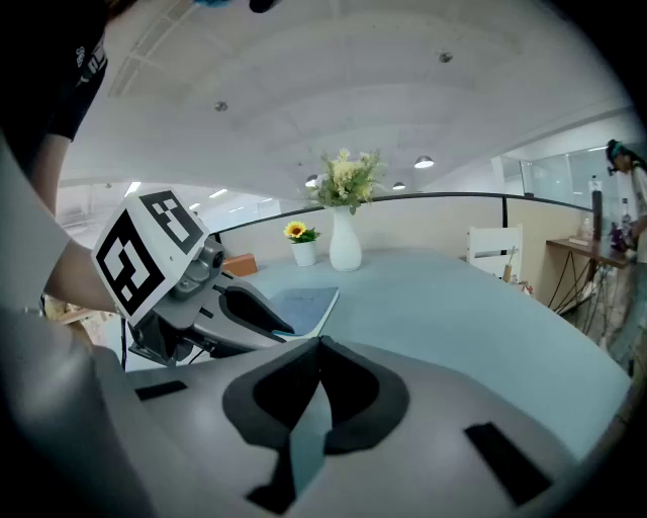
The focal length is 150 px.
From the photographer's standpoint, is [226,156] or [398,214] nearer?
[398,214]

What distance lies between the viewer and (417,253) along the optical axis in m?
0.568

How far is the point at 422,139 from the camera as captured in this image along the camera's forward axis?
3226mm

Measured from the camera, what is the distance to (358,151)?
4150mm

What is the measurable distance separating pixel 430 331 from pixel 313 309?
0.188 m

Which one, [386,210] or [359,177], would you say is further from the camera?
[386,210]

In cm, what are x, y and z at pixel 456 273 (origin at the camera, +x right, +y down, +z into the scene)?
(34.3, 2.9, 31.9)

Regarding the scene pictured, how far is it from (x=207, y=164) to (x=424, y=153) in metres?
5.455

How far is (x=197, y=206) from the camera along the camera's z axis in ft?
13.846

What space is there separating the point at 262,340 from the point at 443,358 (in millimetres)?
189

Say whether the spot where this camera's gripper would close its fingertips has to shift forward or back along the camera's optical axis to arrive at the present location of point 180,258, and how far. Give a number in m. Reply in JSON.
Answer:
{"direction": "back", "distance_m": 0.029}

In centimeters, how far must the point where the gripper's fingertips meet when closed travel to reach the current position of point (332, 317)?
14.7

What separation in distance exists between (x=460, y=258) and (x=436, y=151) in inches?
193.32

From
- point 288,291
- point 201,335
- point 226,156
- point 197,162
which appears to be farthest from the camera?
point 226,156

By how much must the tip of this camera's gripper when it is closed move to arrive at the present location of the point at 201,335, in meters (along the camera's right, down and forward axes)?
(-0.082, 0.001, -0.018)

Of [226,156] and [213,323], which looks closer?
[213,323]

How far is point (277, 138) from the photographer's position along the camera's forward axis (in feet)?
10.285

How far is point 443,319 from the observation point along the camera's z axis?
185mm

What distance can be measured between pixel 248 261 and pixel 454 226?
993 millimetres

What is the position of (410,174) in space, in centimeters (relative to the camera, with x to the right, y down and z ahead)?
(276.1, -276.3, 402.5)

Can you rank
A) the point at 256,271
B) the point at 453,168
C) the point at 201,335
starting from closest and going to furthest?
1. the point at 201,335
2. the point at 256,271
3. the point at 453,168

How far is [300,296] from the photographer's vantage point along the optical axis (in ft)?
1.059

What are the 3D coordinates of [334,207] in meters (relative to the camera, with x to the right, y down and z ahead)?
(0.033, -0.165, 0.448)

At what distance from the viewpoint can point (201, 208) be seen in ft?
14.554

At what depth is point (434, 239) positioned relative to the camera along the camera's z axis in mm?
662

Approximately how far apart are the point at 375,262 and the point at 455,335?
0.386 meters

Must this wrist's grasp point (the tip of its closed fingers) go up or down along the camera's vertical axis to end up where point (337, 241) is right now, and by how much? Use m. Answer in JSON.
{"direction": "up", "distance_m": 0.119}
